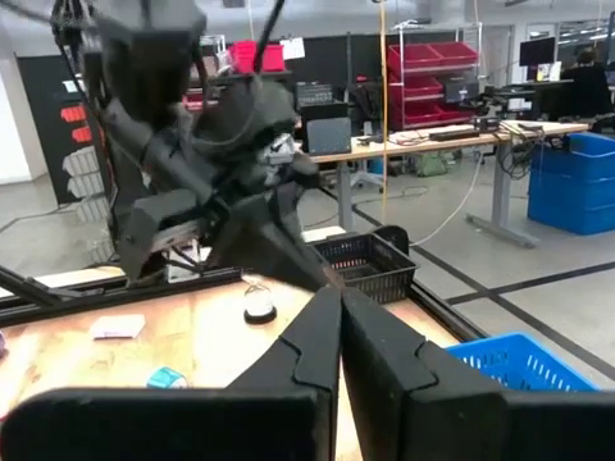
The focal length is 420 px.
Find the difference in distance from the camera, pixel 565,104 versus pixel 33,245.
A. 1.4 meters B. 0.8 meters C. 2.5 meters
Answer:
A
Checking: how far is pixel 429,82 from my camera right now?
A. 2.5 meters B. 4.9 meters
Answer:
B
Distance from camera: which is greater, pixel 376,400 or pixel 41,370?
A. pixel 376,400 B. pixel 41,370
Answer:
B
